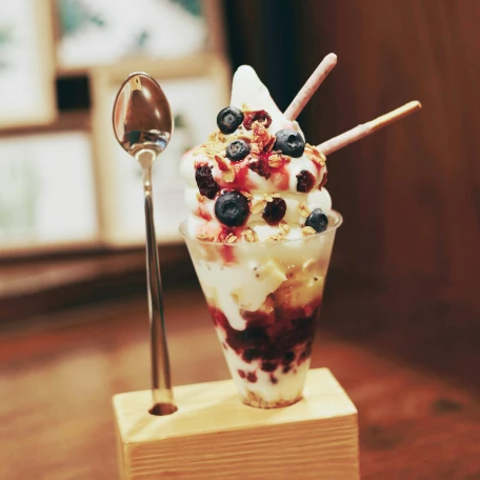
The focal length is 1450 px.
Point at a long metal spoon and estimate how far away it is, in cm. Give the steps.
Position in the image: (147, 145)
Opposite edges: (138, 73), (163, 414)
Size in the image = √((163 − 138)² + (414 − 73)²) = 342 px
True size ≈ 17.1 cm
Depth = focal length × true size / size in the image = 1450 × 17.1 / 342 = 72.5 cm
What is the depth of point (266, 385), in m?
0.71
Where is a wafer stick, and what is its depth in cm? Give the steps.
Position in the image: (367, 127)
Opposite edges: (320, 151), (420, 103)
Size in the image = √((420 − 320)² + (151 − 103)²) = 111 px
True size ≈ 5.4 cm
Depth = focal length × true size / size in the image = 1450 × 5.4 / 111 = 70.5 cm
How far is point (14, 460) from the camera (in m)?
0.81
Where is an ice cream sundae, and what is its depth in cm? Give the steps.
Position in the image: (261, 239)
Opposite edges: (252, 68), (271, 406)
Size in the image = √((271 − 252)² + (406 − 68)²) = 339 px
True size ≈ 16.2 cm
Depth = focal length × true size / size in the image = 1450 × 16.2 / 339 = 69.3 cm
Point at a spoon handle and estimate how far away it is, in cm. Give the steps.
Position in the image: (156, 313)
Opposite edges: (147, 163), (162, 414)
Size in the image = √((162 − 147)² + (414 − 163)²) = 251 px
True size ≈ 12.6 cm
Depth = focal length × true size / size in the image = 1450 × 12.6 / 251 = 72.8 cm
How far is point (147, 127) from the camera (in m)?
0.73
